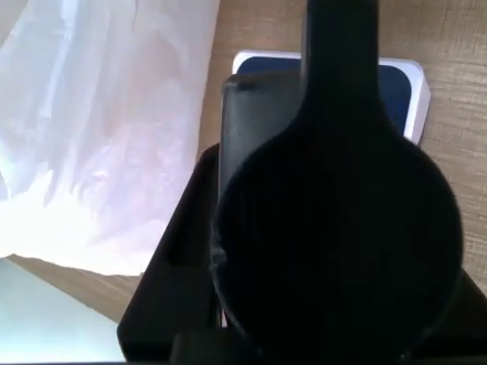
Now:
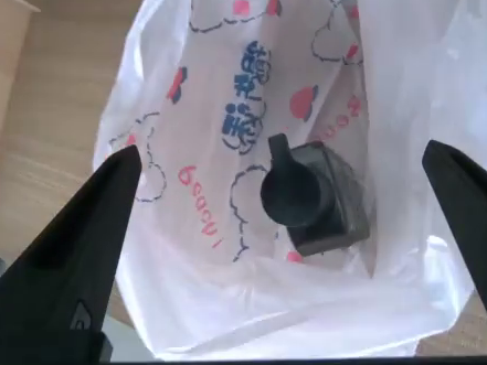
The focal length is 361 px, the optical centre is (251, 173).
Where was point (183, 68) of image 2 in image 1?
out of view
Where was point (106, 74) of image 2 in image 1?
out of view
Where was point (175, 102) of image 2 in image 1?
out of view
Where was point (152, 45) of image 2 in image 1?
out of view
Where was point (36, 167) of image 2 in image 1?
out of view
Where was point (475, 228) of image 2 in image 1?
on the gripper
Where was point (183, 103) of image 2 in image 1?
out of view
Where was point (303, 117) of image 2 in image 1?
hidden
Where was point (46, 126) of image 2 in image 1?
out of view
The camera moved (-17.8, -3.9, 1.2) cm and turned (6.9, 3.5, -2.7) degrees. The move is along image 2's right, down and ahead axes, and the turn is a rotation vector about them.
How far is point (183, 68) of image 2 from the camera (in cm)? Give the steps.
In image 1: out of view, so can't triangulate
Estimated depth ≈ 25.1 cm
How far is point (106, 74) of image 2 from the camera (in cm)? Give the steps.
In image 1: out of view, so can't triangulate
Estimated depth ≈ 39.8 cm
